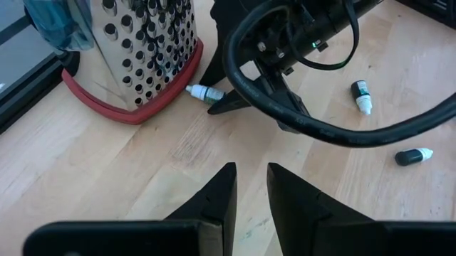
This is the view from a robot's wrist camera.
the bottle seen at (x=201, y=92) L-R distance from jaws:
4.5 cm left.
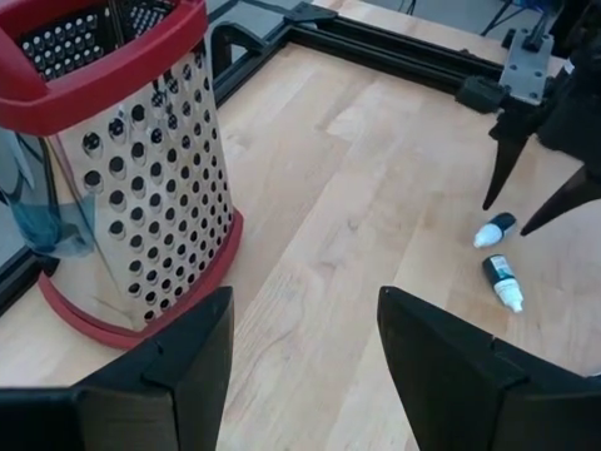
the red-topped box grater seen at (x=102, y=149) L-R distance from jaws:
8.2 cm left.
